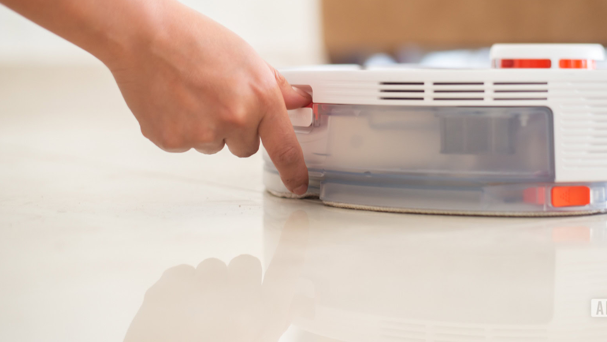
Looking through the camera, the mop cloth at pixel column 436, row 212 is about 52.2 cm away.
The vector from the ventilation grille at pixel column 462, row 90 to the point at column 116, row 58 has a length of 18.5 cm.
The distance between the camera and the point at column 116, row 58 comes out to 44.0 cm.
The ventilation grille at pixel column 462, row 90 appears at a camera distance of 49.3 cm.
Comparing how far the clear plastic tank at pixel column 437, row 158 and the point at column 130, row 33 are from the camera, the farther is the clear plastic tank at pixel column 437, row 158.
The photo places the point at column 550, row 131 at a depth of 49.7 cm.
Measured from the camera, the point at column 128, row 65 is 44.5 cm away.
